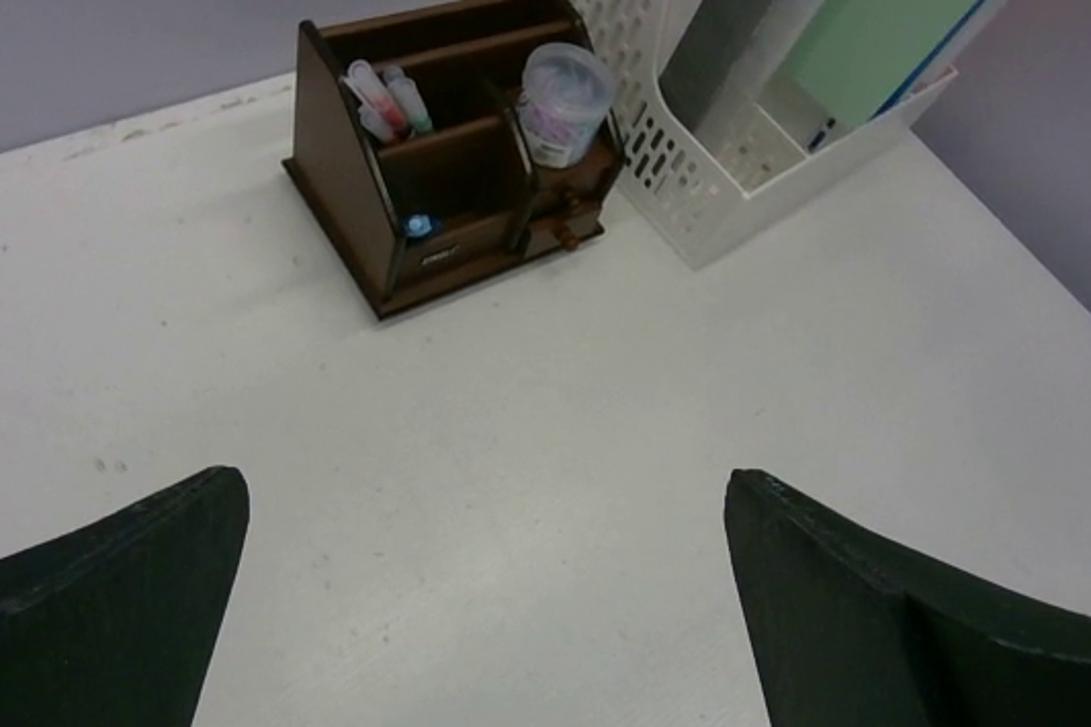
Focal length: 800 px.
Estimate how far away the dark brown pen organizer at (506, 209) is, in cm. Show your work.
True size ≈ 17.6 cm
Edges: (408, 13), (491, 275)
Size in pixels = √((491 - 408)² + (275 - 13)²) = 275 px
Distance from the camera = focal length × true size / size in pixels = 800 × 17.6 / 275 = 51.2 cm
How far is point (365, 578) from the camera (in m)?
0.462
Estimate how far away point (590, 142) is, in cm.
52.8
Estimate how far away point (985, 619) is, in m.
0.077
